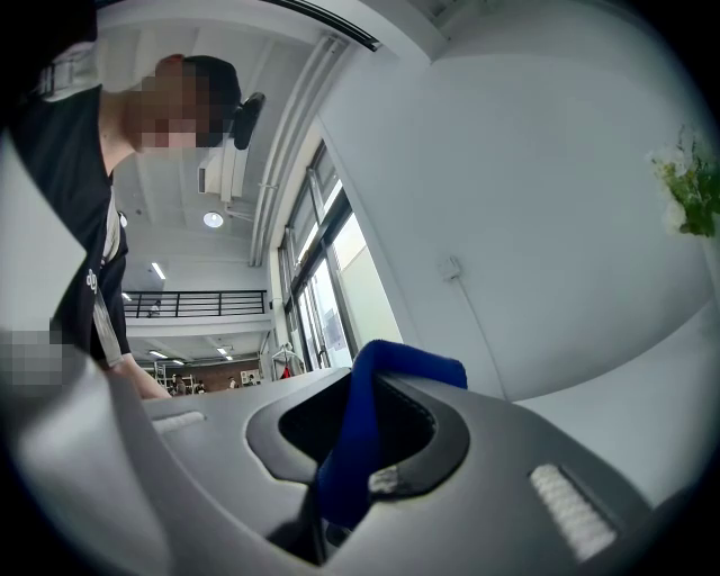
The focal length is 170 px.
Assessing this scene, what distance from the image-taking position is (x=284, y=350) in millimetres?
2745

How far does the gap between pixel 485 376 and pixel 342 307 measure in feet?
4.827

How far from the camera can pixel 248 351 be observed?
17.207ft

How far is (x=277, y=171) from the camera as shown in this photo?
2.867 meters

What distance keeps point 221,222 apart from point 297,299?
10.184 feet

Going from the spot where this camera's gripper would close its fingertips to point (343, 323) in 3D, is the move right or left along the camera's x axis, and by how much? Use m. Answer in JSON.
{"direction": "left", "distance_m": 0.202}

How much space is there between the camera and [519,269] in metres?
0.447

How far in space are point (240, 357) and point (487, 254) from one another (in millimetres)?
7142

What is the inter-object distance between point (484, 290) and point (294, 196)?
3946mm

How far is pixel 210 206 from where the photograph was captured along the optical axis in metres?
3.239

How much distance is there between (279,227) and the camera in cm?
402.5

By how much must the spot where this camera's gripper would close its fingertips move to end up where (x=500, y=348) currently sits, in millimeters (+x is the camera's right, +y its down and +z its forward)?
(488, 167, 384)

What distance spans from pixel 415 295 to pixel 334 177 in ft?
7.511

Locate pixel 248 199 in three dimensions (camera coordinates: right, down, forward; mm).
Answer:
(-2932, -2195, 3600)

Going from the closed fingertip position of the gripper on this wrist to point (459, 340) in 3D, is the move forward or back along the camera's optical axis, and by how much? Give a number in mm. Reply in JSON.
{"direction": "forward", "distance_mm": 510}

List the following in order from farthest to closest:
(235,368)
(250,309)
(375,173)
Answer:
(235,368) → (250,309) → (375,173)

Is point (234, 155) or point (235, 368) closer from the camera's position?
point (234, 155)

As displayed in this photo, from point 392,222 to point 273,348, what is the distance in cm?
463.6

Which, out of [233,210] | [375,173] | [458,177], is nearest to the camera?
[458,177]

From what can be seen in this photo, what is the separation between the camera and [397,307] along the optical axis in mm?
858

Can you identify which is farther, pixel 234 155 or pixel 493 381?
pixel 234 155

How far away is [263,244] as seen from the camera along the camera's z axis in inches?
182.05

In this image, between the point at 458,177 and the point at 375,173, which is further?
the point at 375,173

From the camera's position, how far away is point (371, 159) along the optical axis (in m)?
1.007

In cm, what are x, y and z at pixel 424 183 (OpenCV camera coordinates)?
(29.0, -48.4, 71.6)

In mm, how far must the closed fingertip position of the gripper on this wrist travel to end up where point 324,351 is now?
2344

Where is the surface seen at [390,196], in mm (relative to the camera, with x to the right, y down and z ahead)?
(155, -506, 895)
